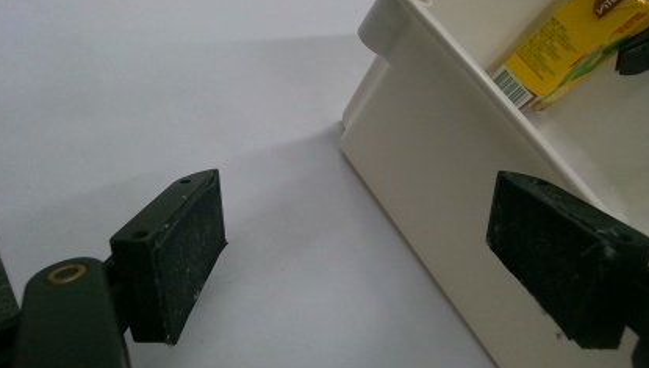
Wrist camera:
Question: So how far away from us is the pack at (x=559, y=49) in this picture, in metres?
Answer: About 0.255 metres.

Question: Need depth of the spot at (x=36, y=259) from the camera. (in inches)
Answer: About 4.2 inches.

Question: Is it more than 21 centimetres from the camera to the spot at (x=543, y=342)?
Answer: No.

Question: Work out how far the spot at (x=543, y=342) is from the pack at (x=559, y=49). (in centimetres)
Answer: About 22.1 centimetres.

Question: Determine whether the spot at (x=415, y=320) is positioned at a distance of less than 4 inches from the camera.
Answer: No.

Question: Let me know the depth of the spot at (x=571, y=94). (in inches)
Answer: About 12.5 inches.

